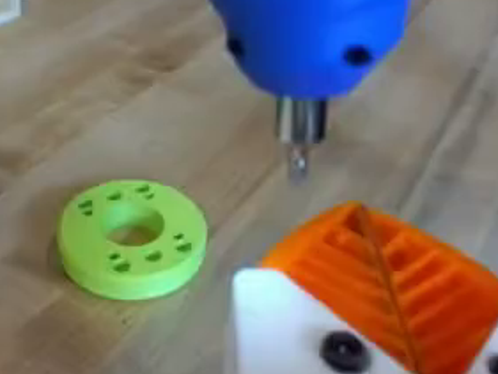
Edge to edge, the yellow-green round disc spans 9 cm.
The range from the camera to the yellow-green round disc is 39 cm.
